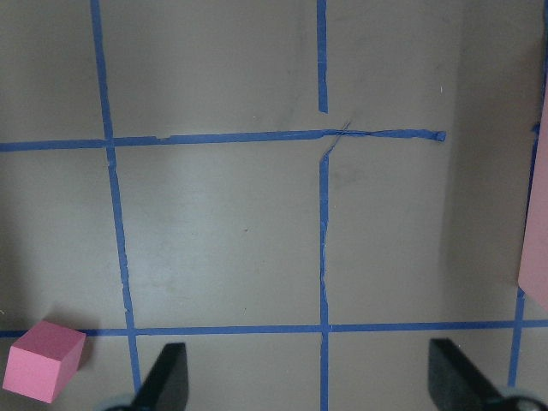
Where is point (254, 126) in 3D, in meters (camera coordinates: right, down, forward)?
(-0.023, -0.090, 0.445)

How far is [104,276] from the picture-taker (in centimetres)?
48.3

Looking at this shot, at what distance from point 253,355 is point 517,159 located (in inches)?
15.17

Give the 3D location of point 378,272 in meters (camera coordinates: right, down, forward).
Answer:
(0.122, 0.078, 0.473)

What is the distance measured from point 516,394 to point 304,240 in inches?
13.22

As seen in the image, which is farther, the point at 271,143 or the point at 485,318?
the point at 485,318

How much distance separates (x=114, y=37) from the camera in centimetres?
43.1

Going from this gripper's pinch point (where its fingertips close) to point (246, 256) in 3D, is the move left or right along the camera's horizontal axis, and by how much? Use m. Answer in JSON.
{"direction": "left", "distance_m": 0.047}

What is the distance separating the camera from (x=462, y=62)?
0.426m

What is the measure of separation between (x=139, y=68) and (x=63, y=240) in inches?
8.75

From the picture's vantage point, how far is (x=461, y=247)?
1.522ft

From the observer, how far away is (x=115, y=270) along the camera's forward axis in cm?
48.1

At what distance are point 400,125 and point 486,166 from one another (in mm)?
109

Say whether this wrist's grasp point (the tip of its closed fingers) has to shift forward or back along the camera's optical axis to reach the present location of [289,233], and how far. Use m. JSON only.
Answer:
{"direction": "forward", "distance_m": 0.306}

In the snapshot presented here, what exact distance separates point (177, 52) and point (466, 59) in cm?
31.1

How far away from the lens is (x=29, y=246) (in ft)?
1.570

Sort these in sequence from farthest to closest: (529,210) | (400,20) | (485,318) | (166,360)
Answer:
(485,318) → (529,210) → (400,20) → (166,360)

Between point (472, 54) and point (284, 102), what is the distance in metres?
0.206

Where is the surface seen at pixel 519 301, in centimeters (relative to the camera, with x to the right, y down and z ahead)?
(29.3, 11.4, 47.4)

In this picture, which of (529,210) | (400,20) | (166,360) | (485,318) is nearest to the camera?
(166,360)

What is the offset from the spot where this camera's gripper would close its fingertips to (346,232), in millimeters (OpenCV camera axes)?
(71, -28, 304)

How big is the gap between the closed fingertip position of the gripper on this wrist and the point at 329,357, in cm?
36.2

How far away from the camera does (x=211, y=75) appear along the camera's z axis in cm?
43.6

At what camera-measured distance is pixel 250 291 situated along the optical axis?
0.481m

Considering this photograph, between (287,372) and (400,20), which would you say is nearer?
(400,20)

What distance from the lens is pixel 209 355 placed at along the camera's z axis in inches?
19.61

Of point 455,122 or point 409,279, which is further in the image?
point 409,279
